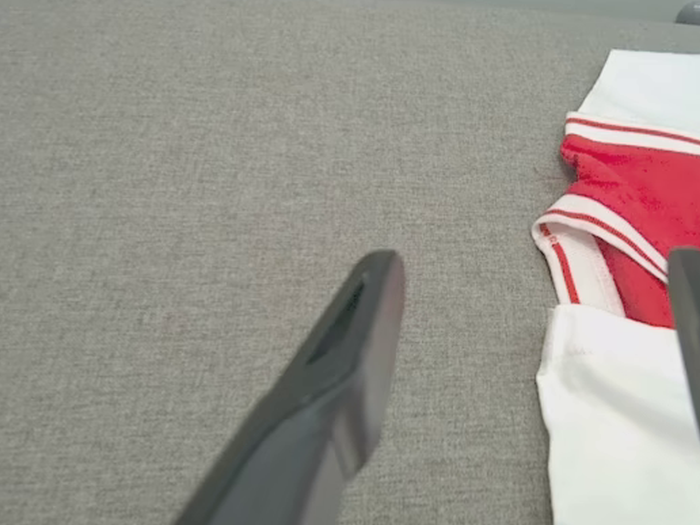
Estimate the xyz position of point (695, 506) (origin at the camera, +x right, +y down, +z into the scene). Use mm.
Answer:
(103, 76, 186)

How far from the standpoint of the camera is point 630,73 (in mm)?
328

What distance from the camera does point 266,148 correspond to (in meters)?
0.311

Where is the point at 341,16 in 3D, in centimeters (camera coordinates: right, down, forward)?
(-0.4, -14.1, 39.0)

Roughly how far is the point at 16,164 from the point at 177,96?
70mm

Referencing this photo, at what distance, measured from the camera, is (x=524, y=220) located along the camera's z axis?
0.899ft

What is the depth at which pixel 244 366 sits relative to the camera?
0.796 ft

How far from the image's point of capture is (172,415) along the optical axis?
235 millimetres

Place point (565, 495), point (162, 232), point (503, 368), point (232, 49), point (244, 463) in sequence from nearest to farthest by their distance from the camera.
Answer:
point (244, 463), point (565, 495), point (503, 368), point (162, 232), point (232, 49)

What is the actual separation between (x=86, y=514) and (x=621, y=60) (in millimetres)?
306

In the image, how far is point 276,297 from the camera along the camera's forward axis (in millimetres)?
259

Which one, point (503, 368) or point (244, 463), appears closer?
point (244, 463)

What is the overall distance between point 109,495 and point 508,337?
0.131 metres

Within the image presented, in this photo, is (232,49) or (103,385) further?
(232,49)

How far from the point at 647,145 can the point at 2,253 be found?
262 millimetres

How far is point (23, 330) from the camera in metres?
0.262

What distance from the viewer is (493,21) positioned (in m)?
0.386

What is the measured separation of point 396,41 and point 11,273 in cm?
21.1

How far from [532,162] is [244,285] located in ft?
0.441

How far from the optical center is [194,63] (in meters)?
0.361

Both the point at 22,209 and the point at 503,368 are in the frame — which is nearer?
the point at 503,368

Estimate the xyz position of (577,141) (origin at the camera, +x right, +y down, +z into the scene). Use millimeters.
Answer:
(102, -55, 286)

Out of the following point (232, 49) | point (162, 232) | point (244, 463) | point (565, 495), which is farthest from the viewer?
point (232, 49)
